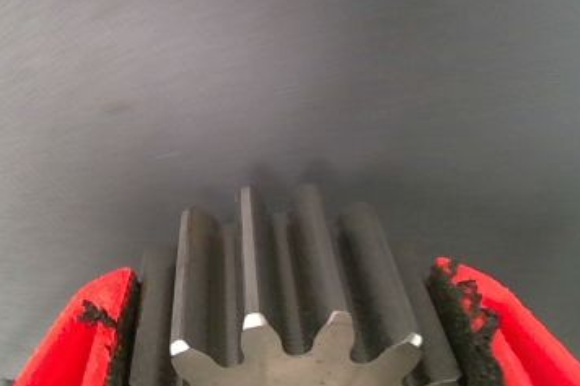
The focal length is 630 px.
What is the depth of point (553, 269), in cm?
12.8
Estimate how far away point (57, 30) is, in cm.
9.9
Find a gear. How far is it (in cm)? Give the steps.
Pixel: (295, 367)
Opposite edges: (134, 350), (448, 350)
Apparent size = 448 - 134 = 314 px
Real size ≈ 4.0 cm
Distance from the camera = focal length × real size / apparent size = 630 × 4.0 / 314 = 8.0 cm
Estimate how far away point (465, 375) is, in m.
0.078
